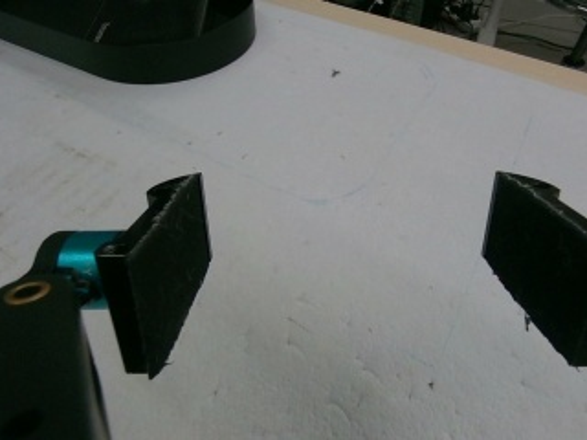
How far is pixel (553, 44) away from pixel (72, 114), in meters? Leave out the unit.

1.892

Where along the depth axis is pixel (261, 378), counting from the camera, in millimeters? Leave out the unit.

163

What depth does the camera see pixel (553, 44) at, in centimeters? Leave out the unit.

157.2

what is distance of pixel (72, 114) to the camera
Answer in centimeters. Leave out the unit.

27.9

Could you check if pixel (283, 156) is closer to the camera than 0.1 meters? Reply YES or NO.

NO

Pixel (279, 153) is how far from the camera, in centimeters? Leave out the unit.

24.8

